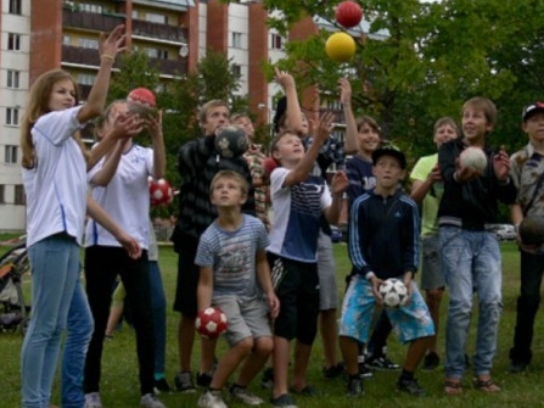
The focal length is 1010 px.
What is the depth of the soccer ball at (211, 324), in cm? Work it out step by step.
Opposite edges: (195, 322), (227, 322)
Real size: about 20.6 cm
Size in the image = 227 - 195 = 32 px
Depth = focal length * real size / size in the image = 1010 * 20.6 / 32 = 650.2 cm
